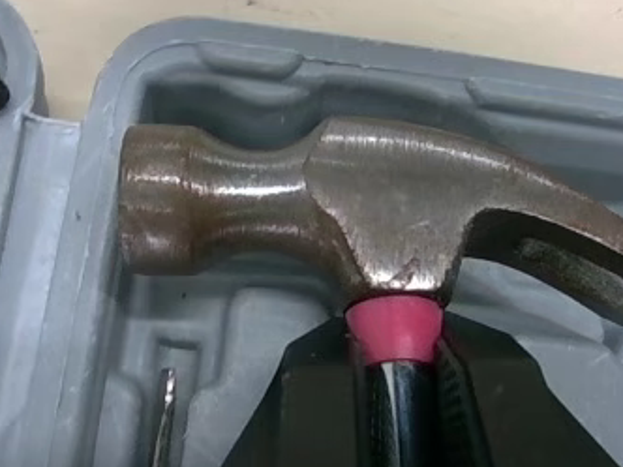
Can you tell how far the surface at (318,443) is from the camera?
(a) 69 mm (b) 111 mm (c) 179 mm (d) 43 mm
(a) 69 mm
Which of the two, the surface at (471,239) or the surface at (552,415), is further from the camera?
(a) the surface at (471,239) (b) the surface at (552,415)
(a) the surface at (471,239)
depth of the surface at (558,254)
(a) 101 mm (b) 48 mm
(a) 101 mm
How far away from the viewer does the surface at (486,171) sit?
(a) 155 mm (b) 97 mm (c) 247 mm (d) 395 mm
(b) 97 mm
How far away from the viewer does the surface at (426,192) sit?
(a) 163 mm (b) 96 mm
(b) 96 mm
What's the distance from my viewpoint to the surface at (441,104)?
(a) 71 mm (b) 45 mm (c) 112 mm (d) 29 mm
(c) 112 mm
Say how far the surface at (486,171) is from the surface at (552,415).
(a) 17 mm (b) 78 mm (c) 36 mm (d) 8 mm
(c) 36 mm
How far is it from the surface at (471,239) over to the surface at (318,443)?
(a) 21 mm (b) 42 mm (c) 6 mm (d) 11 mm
(b) 42 mm
